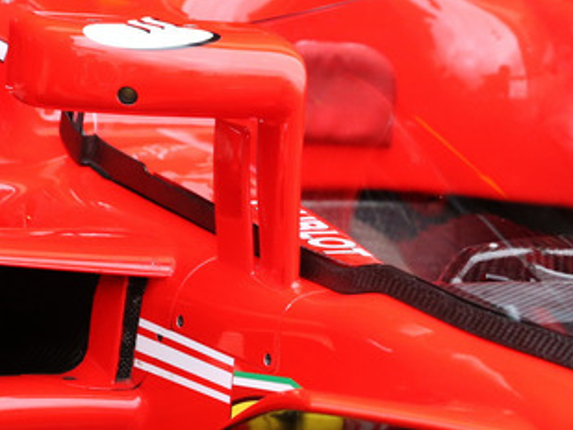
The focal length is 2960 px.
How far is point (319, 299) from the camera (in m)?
2.329
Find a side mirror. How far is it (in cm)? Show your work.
Position in the image: (188, 89)
Edges: (25, 12), (295, 186)
Size in pixels = sqrt((295 - 25)^2 + (186 - 12)^2) = 321 px
Physical size ≈ 24.8 cm
Distance = focal length * physical size / size in pixels = 2960 * 24.8 / 321 = 228.7 cm
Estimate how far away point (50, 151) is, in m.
2.791
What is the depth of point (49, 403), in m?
2.432
